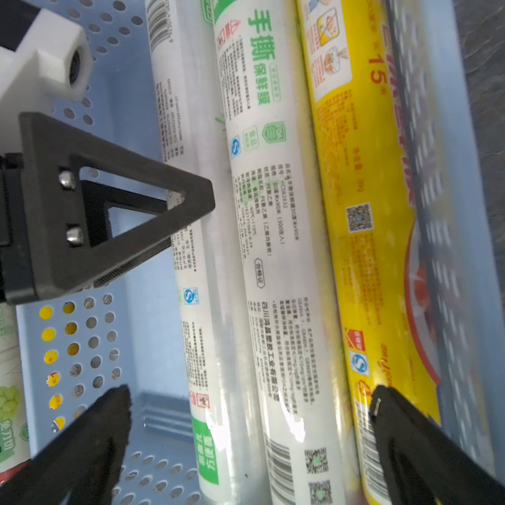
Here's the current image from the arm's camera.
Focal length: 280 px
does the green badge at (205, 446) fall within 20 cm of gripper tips yes
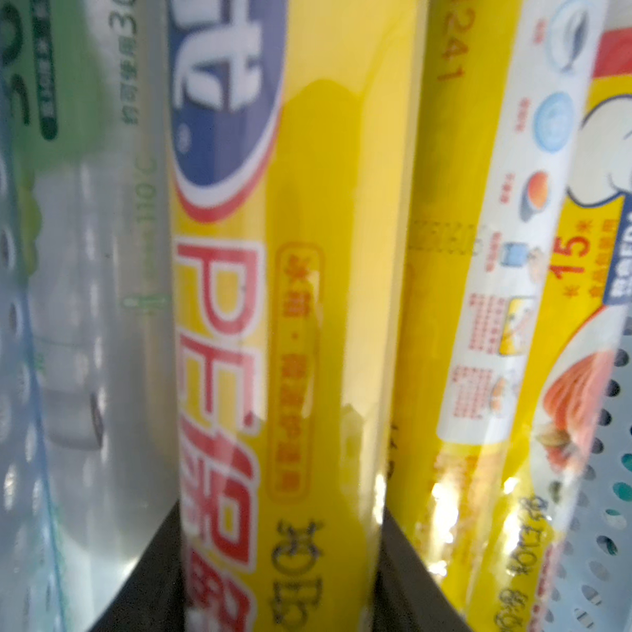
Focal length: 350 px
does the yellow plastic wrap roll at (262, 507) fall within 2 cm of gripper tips no
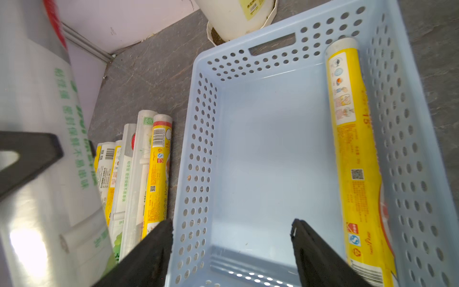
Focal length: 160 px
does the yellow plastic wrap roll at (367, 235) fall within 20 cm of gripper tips yes
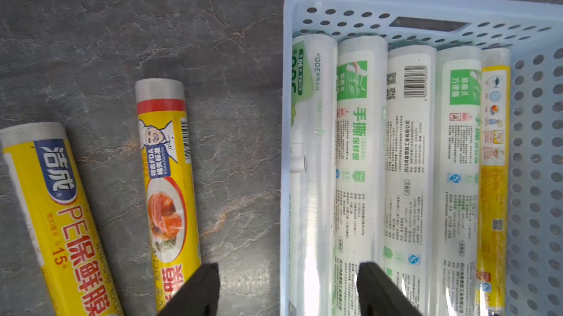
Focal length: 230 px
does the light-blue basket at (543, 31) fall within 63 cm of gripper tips yes
